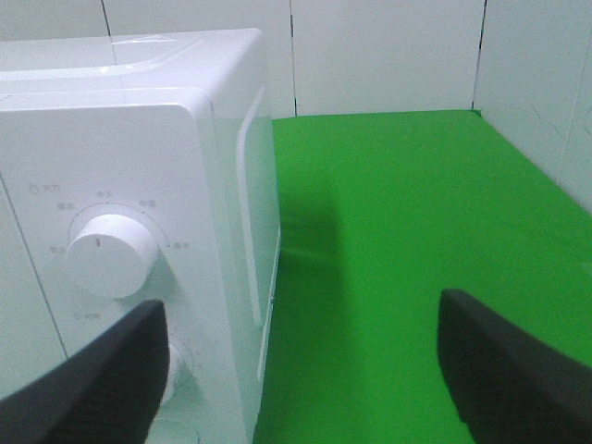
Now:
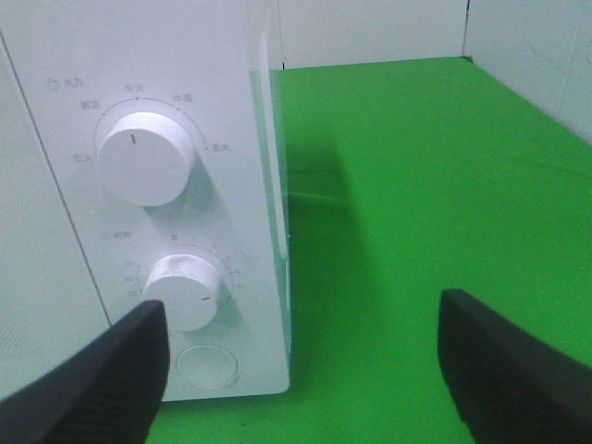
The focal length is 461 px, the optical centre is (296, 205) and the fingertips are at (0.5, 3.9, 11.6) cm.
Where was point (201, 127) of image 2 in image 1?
[163, 227]
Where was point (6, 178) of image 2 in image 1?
out of view
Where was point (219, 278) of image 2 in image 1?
[180, 360]
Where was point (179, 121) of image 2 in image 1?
[144, 222]
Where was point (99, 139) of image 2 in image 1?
[72, 235]
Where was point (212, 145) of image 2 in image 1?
[173, 243]
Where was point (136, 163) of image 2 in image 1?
[100, 262]
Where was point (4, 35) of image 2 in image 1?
out of view
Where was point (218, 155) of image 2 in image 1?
[179, 252]
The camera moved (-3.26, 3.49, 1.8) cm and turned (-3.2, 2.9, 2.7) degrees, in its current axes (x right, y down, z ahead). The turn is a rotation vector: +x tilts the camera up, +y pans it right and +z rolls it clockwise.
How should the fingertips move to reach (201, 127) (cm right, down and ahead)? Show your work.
In image 1: (163, 227)
Lens distortion: small
Corrected for the turn = (163, 227) rotated by (3.2, -2.9, -2.7) degrees = (138, 208)
Parallax in y = 208 - 127 = 81 px
Pixels from centre = 208 - 205 = 3 px
Depth = (focal length * move down - pixels from centre * move ahead) / parallax = (461 * 3.49 - 3 * 1.8) / 81 = (1608.89 - 5.4) / 81 = 1603.49 / 81 = 19.8 cm
Right of the camera = (x - centre x) * depth / focal length = (201 - 296) * 19.8 / 461 = -4.1 cm
Down from the camera = (y - centre y) * depth / focal length = (127 - 205) * 19.8 / 461 = -3.4 cm
Offset = (right, down, depth) - fingertips = (-4.1, -3.4, 19.8) - (0.5, 3.9, 11.6) = (-4.6, -7.3, 8.2) cm
Would the fingertips close on that exact spot? no
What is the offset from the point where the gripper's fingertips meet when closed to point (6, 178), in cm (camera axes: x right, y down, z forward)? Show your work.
In image 1: out of view, so can't triangulate
Depth by eye: about 20.5 cm
Right of the camera: about -12.7 cm
Down from the camera: about -1.2 cm
Offset = (right, down, depth) - fingertips = (-12.7, -1.2, 20.5) - (0.5, 3.9, 11.6) = (-13.2, -5.1, 8.9) cm
Would the fingertips close on that exact spot? no
